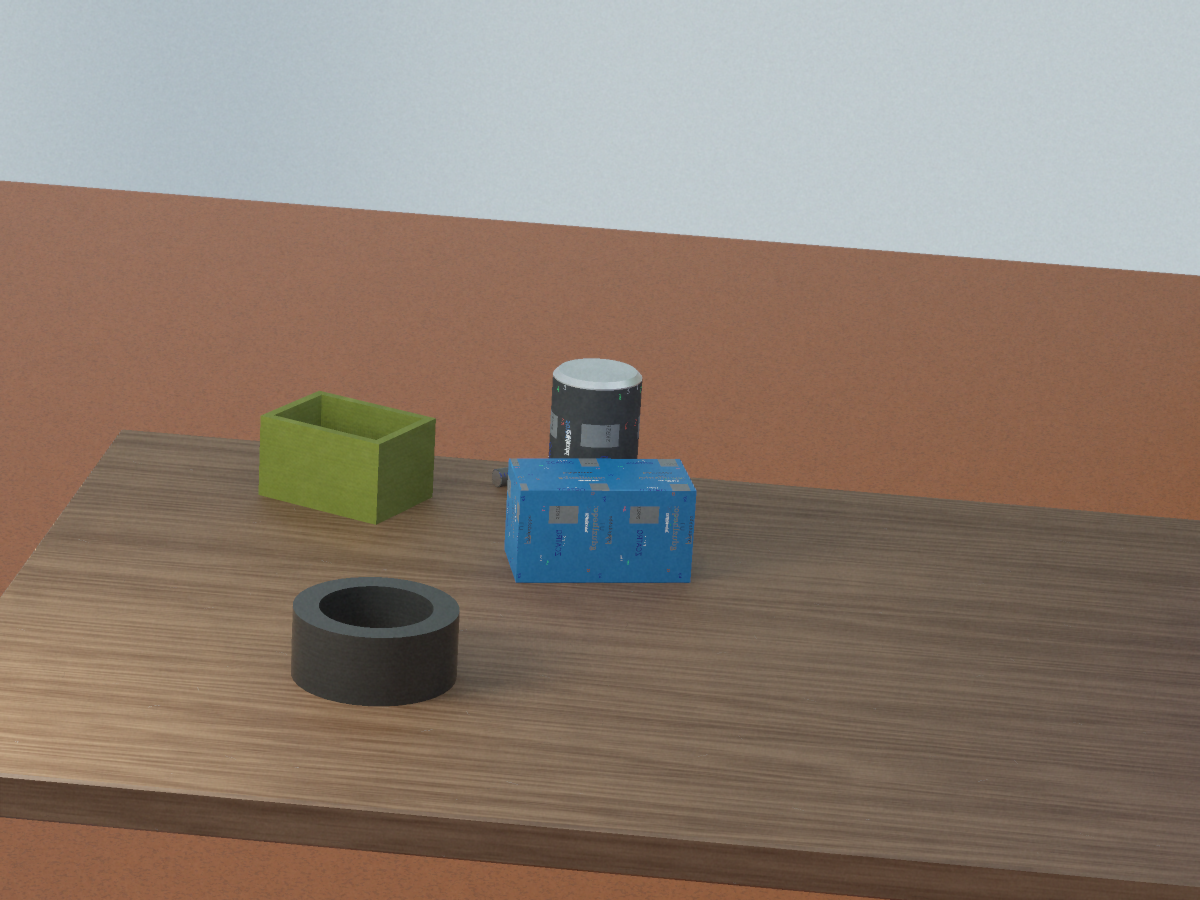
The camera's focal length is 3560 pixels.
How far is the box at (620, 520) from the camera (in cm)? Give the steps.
Physical size ≈ 13.5 cm
Edge pixels: (506, 520), (694, 520)
Apparent size = 694 - 506 = 188 px
Distance = focal length * physical size / apparent size = 3560 * 13.5 / 188 = 255.6 cm
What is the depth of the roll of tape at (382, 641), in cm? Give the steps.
Physical size ≈ 10.8 cm
Edge pixels: (292, 637), (457, 645)
Apparent size = sqrt((457 - 292)^2 + (645 - 637)^2) = 165 px
Distance = focal length * physical size / apparent size = 3560 * 10.8 / 165 = 233.0 cm
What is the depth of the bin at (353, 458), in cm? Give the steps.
Physical size ≈ 13.3 cm
Edge pixels: (260, 436), (432, 477)
Apparent size = sqrt((432 - 260)^2 + (477 - 436)^2) = 177 px
Distance = focal length * physical size / apparent size = 3560 * 13.3 / 177 = 267.5 cm
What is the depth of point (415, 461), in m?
2.675
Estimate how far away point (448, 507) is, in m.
2.688
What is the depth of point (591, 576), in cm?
255.1
